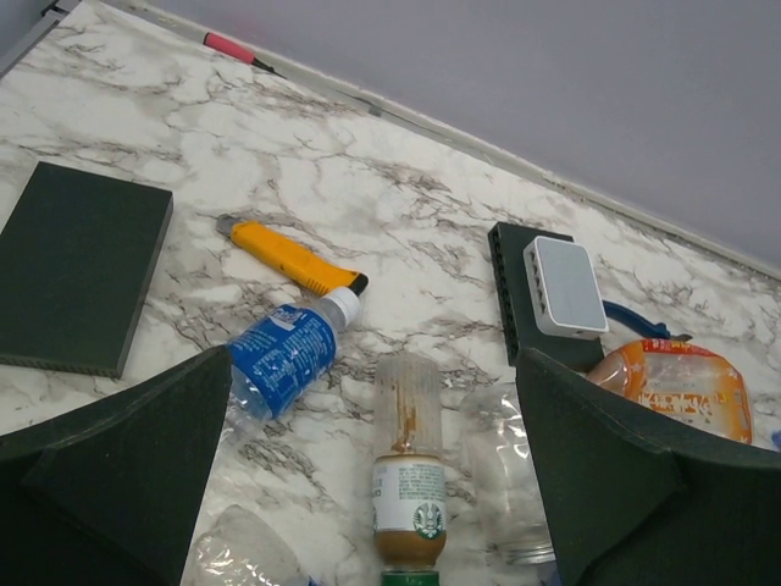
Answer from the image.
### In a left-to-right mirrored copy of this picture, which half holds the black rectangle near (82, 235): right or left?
Right

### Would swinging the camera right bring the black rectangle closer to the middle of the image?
No

